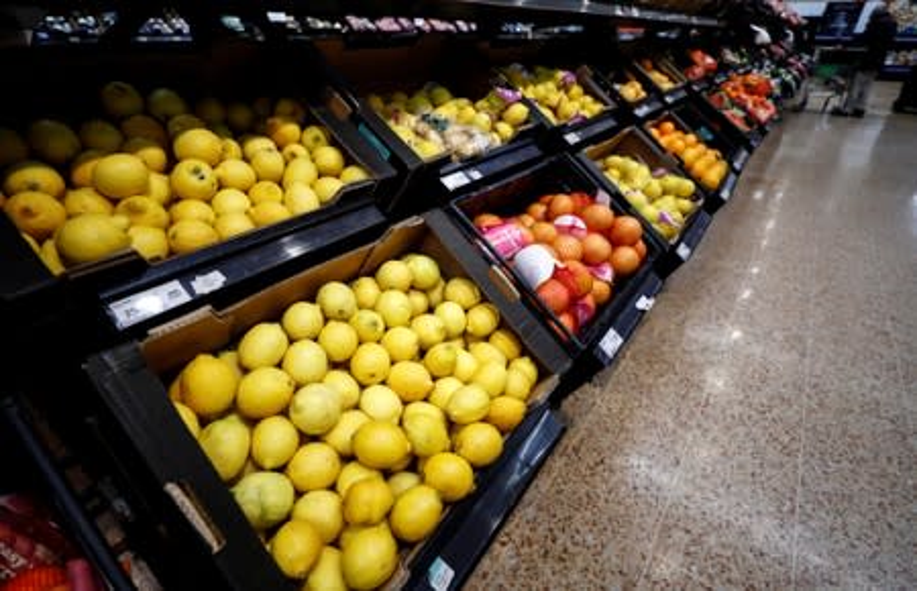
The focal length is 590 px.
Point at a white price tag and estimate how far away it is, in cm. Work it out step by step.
Pixel: (149, 304)
Opposite edges: (115, 316), (186, 290)
Size in pixels = sqrt((186 - 115)^2 + (316 - 290)^2) = 76 px
Real size: about 9.1 cm
Depth = focal length * real size / size in pixels = 590 * 9.1 / 76 = 70.6 cm
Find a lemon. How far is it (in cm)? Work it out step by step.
Pixel: (90, 239)
Opposite edges: (56, 243), (127, 235)
Size in pixels = sqrt((127 - 56)^2 + (243 - 235)^2) = 71 px
Real size: about 8.6 cm
Depth = focal length * real size / size in pixels = 590 * 8.6 / 71 = 71.5 cm
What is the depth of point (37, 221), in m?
0.747
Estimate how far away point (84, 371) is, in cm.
64.9
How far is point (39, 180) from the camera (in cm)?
77.3
